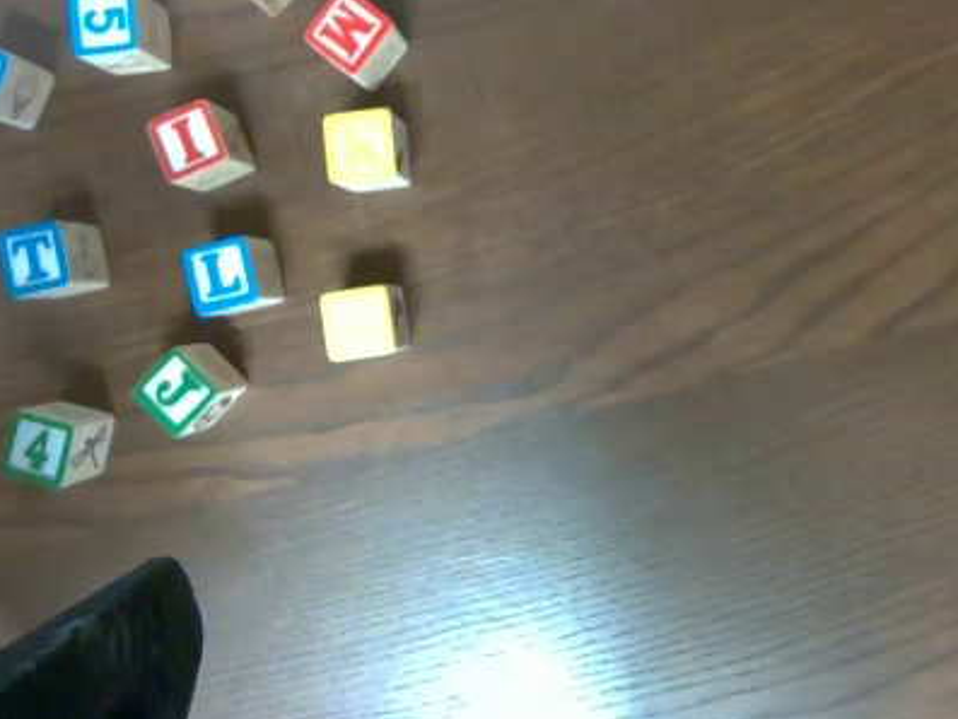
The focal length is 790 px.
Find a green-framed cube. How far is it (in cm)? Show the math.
Location: (194, 387)
Endpoints: (159, 421), (222, 358)
Size in pixels = sqrt((222 - 159)^2 + (421 - 358)^2) = 89 px
True size ≈ 3.8 cm
Depth = focal length * true size / size in pixels = 790 * 3.8 / 89 = 33.7 cm
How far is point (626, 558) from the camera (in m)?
0.374
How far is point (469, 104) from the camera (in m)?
0.374
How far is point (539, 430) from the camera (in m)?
0.375
